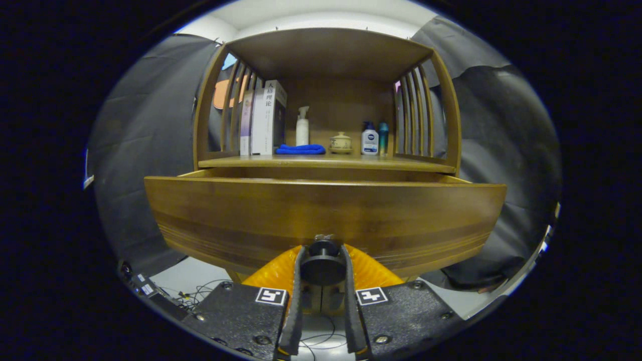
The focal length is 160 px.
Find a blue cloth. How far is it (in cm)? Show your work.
Pixel: (313, 148)
Edge pixels: (276, 149), (324, 149)
Span in pixels = 324 - 276 = 48 px
Physical span: about 15.8 cm
Depth = focal length * physical span / span in pixels = 160 * 15.8 / 48 = 52.7 cm
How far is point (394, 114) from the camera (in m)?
0.573
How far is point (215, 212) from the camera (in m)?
0.137
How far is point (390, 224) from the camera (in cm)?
13.8
